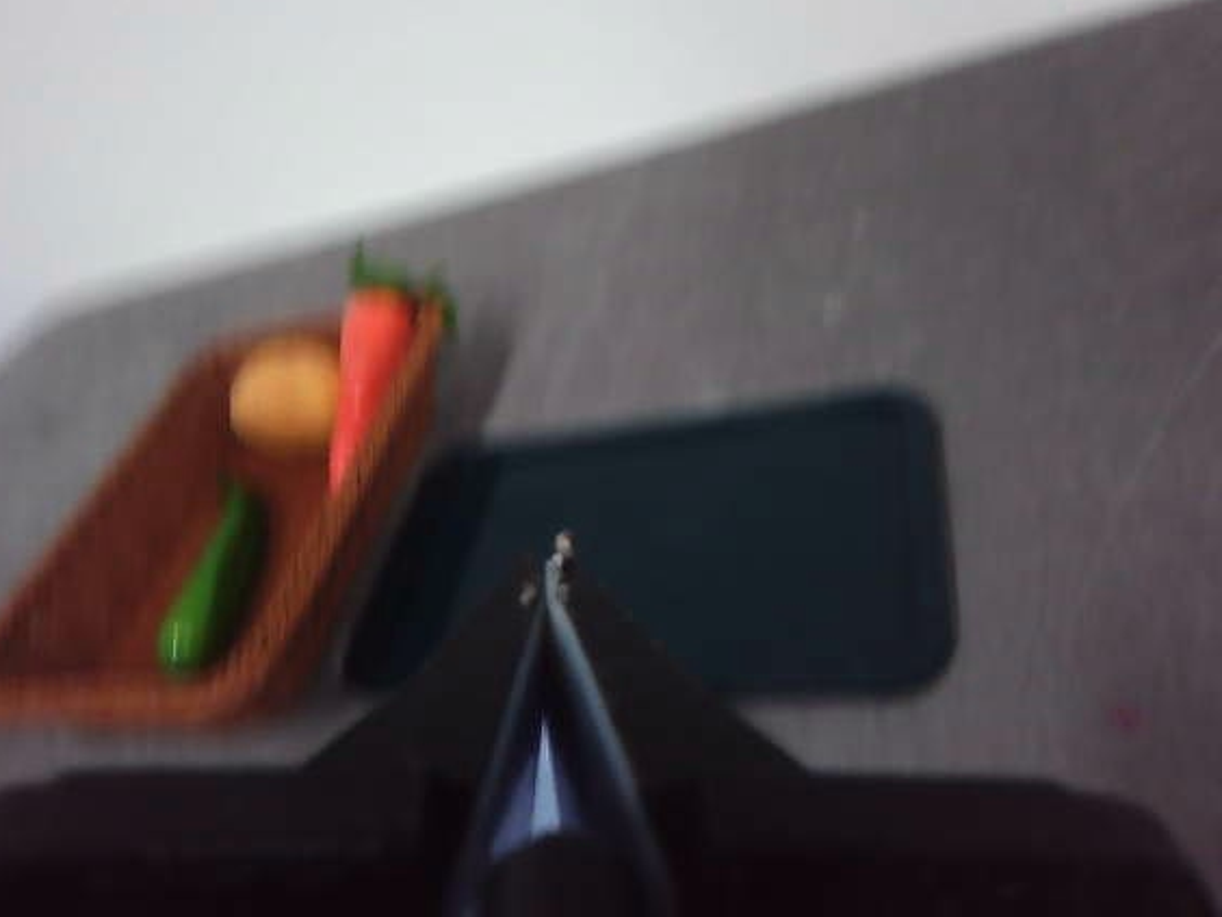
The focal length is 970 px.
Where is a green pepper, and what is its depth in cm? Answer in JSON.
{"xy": [198, 625], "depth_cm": 48.3}
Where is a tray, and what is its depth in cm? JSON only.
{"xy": [63, 655], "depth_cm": 50.9}
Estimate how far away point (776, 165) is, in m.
0.659
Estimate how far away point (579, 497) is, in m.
0.482
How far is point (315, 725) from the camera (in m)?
0.445
